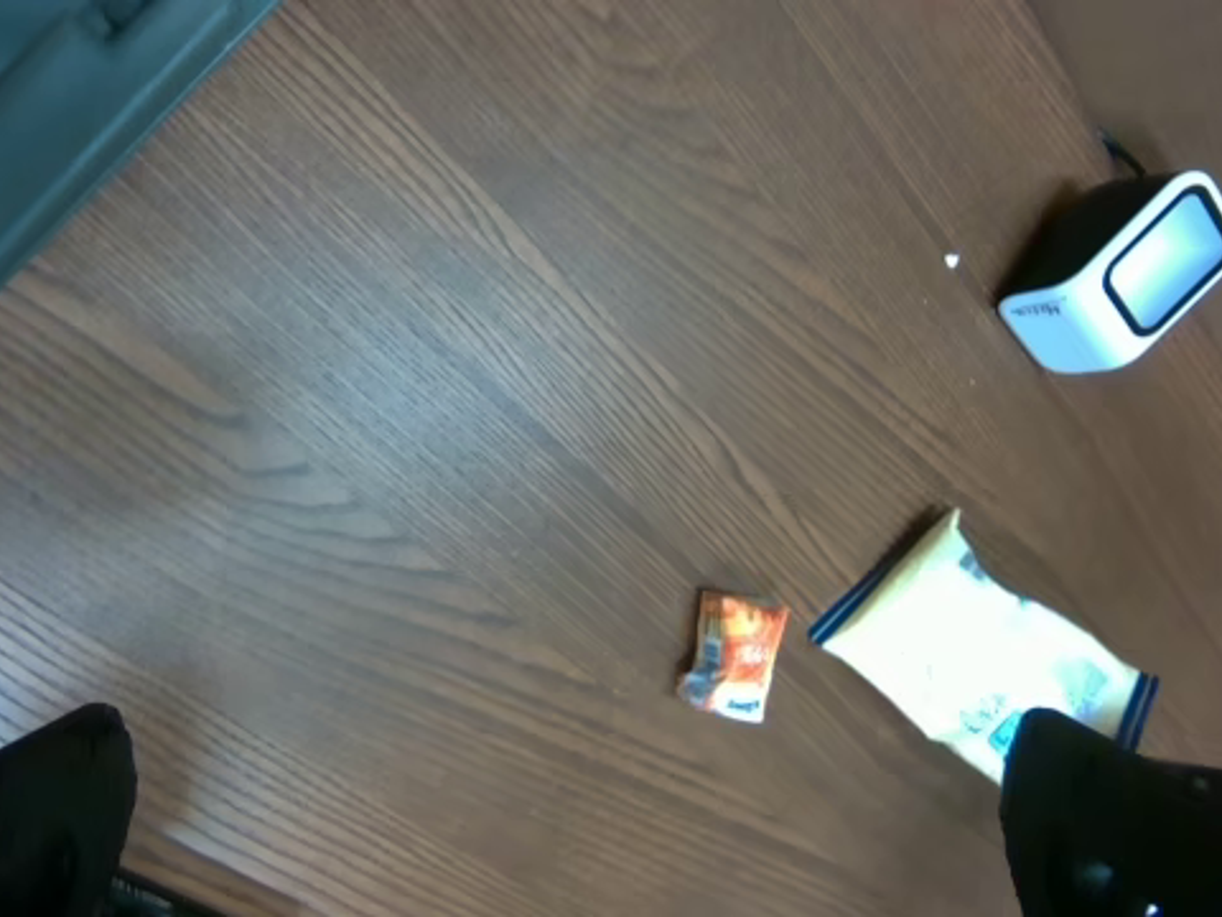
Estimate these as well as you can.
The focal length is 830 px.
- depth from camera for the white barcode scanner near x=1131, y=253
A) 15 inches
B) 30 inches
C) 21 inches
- C
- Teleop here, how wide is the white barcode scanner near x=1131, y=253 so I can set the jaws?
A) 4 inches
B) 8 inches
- A
